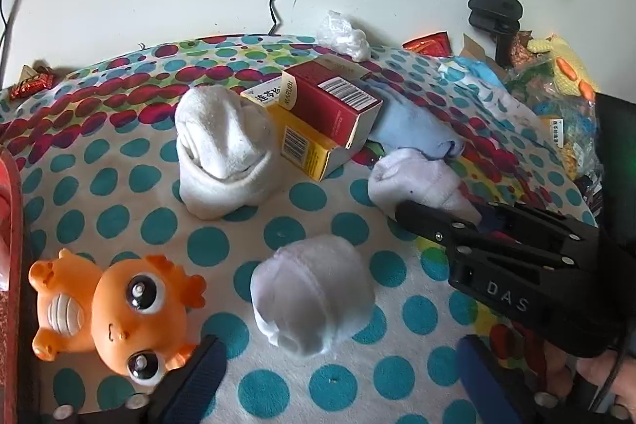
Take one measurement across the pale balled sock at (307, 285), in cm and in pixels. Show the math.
True span ≈ 4.2 cm
Edge pixels: (290, 243), (333, 344)
Span in pixels = √((333 - 290)² + (344 - 243)²) = 110 px
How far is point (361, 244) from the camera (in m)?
0.184
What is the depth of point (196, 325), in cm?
13.4
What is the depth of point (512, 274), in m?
0.109
